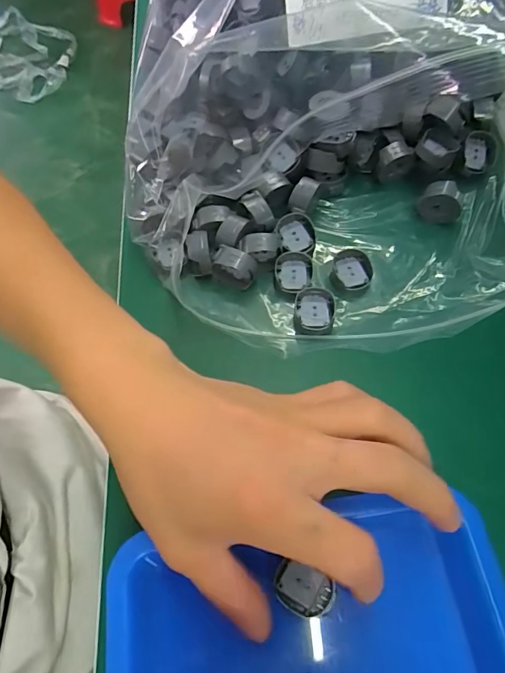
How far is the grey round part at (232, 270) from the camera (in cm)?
28.7
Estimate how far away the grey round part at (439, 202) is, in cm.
30.4
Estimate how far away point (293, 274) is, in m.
0.285
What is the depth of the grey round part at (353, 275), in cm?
29.1
